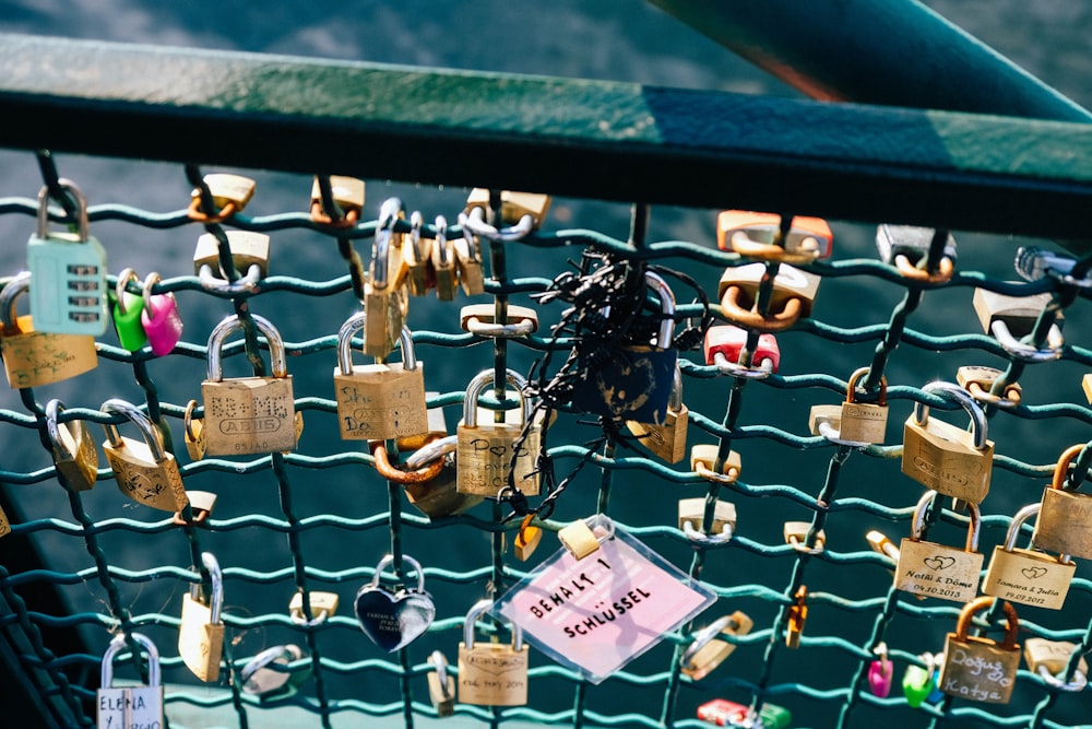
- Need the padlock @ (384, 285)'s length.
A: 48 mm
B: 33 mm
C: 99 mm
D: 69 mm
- D
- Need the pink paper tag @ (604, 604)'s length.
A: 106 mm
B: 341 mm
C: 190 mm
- A
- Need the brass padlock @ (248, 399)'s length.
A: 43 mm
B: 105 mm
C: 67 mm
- C
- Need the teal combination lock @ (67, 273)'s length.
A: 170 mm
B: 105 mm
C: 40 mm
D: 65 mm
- D
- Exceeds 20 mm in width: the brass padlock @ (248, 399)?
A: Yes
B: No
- A
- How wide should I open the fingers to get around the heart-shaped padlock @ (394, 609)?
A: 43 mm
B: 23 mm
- A
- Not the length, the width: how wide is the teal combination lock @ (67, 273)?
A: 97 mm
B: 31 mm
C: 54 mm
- B
